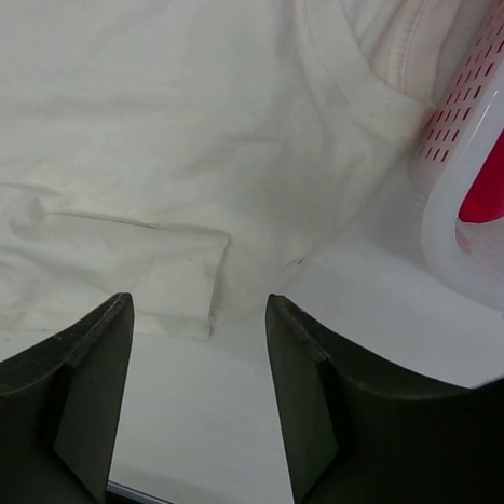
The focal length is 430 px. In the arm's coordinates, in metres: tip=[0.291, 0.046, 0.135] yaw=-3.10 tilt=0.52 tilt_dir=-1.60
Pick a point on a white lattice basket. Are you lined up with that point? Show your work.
White lattice basket: at (493, 261)
Going straight down, the gripper lands at: (192, 208)
Error right in the picture ≈ 0.146 m
Error up in the picture ≈ -0.009 m
Picture right, in the arm's axes = (cos(yaw), sin(yaw)) = (cos(-3.10), sin(-3.10)) = (-0.999, -0.042)
Picture up, in the arm's axes = (-sin(yaw), cos(yaw)) = (0.042, -0.999)
Move = error right × picture right + error up × picture up = 0.146 × (-0.999, -0.042) + (-0.009) × (0.042, -0.999) = (-0.146, 0.003) m
New position = tip + move = (0.291, 0.046) + (-0.146, 0.003) = (0.145, 0.049) m
Distance to move = √((-0.146)² + 0.003²) = 0.146 m
Lined up (within 0.02 m)? 0.146 ≥ 0.02, so no
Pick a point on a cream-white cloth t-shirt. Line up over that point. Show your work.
Cream-white cloth t-shirt: at (164, 145)
Going straight down, the gripper lands at: (192, 208)
Error right in the picture ≈ -0.016 m
Error up in the picture ≈ 0.040 m
Picture right, in the arm's axes = (cos(yaw), sin(yaw)) = (cos(-3.10), sin(-3.10)) = (-0.999, -0.042)
Picture up, in the arm's axes = (-sin(yaw), cos(yaw)) = (0.042, -0.999)
Move = error right × picture right + error up × picture up = -0.016 × (-0.999, -0.042) + 0.040 × (0.042, -0.999) = (0.018, -0.039) m
New position = tip + move = (0.291, 0.046) + (0.018, -0.039) = (0.309, 0.007) m
Distance to move = √(0.018² + (-0.039)²) = 0.043 m
Lined up already (within 0.02 m)? 0.043 ≥ 0.02, so no
